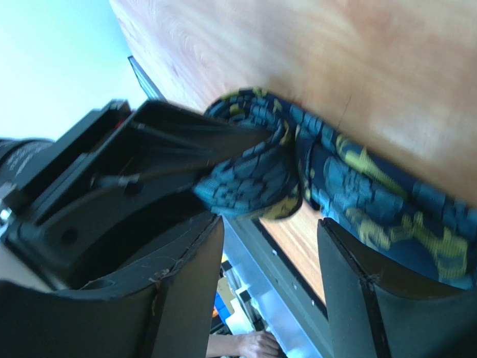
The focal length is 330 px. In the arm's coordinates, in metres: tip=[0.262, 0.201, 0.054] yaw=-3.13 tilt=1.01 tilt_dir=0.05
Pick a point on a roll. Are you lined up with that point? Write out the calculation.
Roll: pixel (254, 181)
Going straight down, the gripper lands at: (324, 191)
Gap right in the image ≈ -0.024 m
Gap up in the image ≈ -0.002 m
Image right, in the arm's axes = (cos(yaw), sin(yaw)) = (cos(-3.13), sin(-3.13)) = (-1.000, -0.012)
Image up, in the arm's axes = (-sin(yaw), cos(yaw)) = (0.012, -1.000)
Move = gap right × image right + gap up × image up = -0.024 × (-1.000, -0.012) + (-0.002) × (0.012, -1.000) = (0.024, 0.002) m
Goal = tip + move = (0.262, 0.201) + (0.024, 0.002) = (0.286, 0.203) m
Length of the move = √(0.024² + 0.002²) = 0.024 m
Lined up (within 0.02 m)? 0.024 ≥ 0.02, so no
